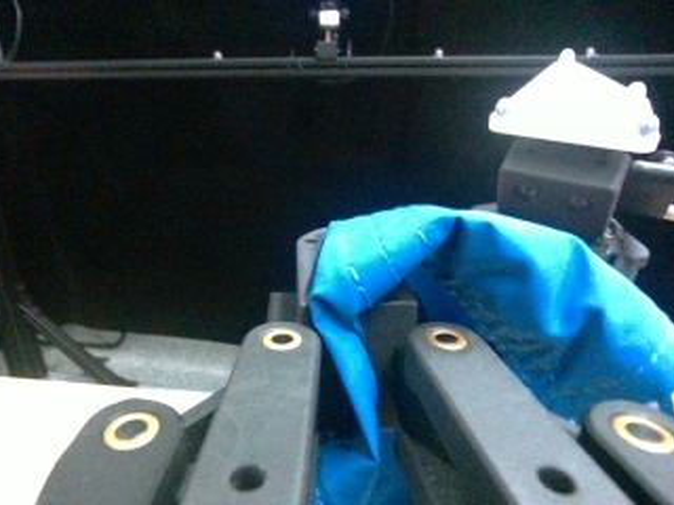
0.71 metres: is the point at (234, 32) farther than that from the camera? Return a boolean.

True

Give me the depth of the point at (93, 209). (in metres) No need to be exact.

1.37 metres

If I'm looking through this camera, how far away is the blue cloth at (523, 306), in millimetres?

84 millimetres

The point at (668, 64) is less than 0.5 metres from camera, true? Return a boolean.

False

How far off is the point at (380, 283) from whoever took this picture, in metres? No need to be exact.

0.08 metres

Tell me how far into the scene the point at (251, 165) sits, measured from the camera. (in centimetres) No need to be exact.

127 centimetres

